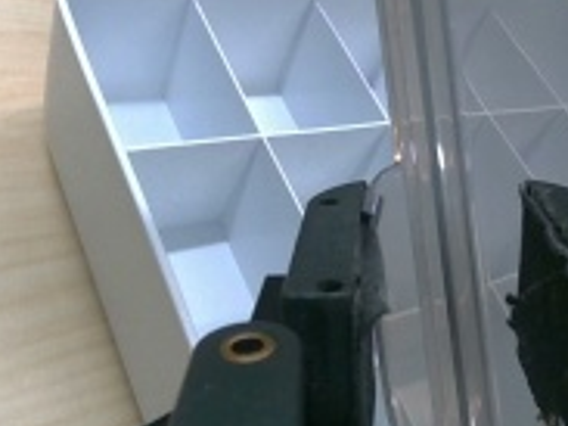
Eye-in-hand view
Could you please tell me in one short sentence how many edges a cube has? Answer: A cube has twelve edges.
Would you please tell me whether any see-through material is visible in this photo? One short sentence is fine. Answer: Yes, there is a piece of clear, see-through material in view.
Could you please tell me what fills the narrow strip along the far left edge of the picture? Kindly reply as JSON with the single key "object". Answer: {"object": "light wood-grain surface"}
How much distance separates the camera from the spot at pixel x=470, y=4? Round it. Use a full sentence. Answer: Measured from the camera, the spot at pixel x=470, y=4 is 0.13 m away.
Quick one: depth of the box at pixel x=203, y=82? Round it. Use a full sentence. Answer: In this image, the depth of the box at pixel x=203, y=82 is roughly 0.28 m.
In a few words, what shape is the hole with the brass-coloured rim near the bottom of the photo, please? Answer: Round, like a ring
